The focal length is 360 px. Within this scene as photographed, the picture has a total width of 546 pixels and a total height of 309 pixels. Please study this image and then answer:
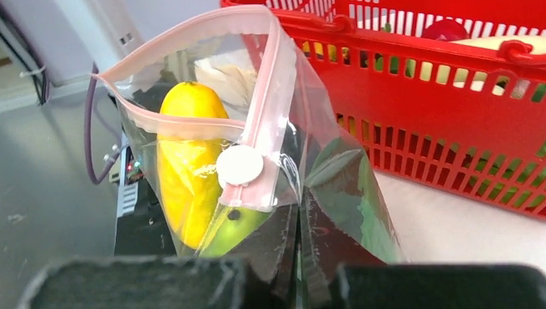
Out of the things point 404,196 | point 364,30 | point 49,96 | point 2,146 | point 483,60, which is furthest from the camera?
point 49,96

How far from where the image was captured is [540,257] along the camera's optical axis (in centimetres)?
38.4

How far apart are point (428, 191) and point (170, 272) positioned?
0.487 m

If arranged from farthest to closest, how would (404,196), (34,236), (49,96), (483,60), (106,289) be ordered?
(49,96) > (34,236) > (404,196) > (483,60) > (106,289)

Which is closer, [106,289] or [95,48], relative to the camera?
[106,289]

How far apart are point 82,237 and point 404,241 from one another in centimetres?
43.0

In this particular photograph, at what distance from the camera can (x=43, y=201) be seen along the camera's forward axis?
1.886ft

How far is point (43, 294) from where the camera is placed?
0.033 meters

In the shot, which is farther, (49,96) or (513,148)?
(49,96)

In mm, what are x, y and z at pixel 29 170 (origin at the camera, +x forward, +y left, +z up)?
(627, 402, -27)

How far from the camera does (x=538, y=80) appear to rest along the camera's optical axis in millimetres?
262

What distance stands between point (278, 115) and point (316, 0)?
18.94 inches

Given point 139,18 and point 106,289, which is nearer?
point 106,289

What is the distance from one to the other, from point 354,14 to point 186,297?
66.2 cm

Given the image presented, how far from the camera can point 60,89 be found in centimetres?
77.9

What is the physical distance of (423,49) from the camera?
0.293m

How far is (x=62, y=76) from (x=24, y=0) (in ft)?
0.522

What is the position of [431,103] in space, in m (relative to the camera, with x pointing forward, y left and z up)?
(0.350, -0.161, 0.052)

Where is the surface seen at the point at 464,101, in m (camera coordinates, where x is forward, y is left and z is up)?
(0.328, -0.184, 0.051)

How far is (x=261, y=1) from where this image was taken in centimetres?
43.7

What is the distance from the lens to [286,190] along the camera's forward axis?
12.6 cm

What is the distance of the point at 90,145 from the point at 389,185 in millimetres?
487

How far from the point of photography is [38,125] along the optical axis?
710 mm
